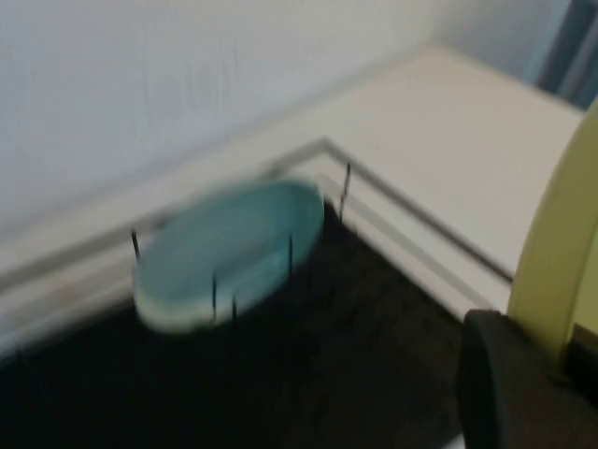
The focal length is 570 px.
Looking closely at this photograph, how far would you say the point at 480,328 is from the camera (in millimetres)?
105

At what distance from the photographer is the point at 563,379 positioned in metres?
0.085

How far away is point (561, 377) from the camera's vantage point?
0.280 ft

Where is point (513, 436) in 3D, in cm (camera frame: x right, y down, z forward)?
(2.5, 2.5, 6.8)

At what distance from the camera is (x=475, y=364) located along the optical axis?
10.5 centimetres

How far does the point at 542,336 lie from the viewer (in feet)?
0.325

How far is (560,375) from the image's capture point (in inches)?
3.41

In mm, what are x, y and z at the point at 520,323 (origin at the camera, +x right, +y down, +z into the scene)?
(41, 17, 106)

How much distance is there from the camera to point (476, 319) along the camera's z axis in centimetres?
10.9

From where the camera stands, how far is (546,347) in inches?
3.78

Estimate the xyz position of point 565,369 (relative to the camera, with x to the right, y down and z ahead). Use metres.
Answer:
(0.042, 0.022, 0.090)

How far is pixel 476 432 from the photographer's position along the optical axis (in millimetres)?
101
